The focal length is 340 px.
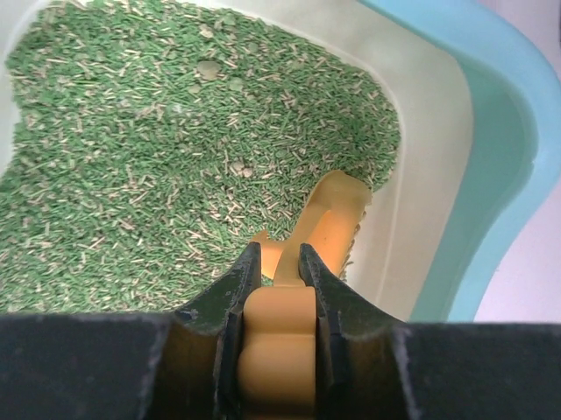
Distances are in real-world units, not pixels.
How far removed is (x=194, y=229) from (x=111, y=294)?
0.287 ft

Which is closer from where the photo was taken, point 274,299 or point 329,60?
point 274,299

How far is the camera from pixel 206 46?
0.240 m

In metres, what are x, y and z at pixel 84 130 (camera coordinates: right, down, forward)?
(-0.146, -0.058, 0.249)

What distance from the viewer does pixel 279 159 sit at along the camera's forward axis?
25.8 centimetres

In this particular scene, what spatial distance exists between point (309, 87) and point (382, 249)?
13.9 centimetres

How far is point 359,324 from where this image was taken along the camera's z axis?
80 mm

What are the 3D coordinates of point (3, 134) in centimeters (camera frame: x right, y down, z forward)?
(-19.9, -5.4, 24.2)

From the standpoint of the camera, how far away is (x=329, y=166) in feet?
0.862

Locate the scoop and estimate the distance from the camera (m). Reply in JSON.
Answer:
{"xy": [329, 220], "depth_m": 0.188}

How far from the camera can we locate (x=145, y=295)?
27.9 cm

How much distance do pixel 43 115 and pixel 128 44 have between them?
81mm

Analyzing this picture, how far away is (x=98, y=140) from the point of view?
0.251m

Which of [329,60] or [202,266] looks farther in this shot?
[202,266]

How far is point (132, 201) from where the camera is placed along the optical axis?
0.263m

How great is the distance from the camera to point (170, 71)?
245 millimetres

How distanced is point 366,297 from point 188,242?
15.4 cm

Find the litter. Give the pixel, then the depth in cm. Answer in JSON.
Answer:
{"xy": [159, 157], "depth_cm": 25.7}

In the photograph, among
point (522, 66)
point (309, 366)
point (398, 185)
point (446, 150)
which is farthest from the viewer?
point (398, 185)
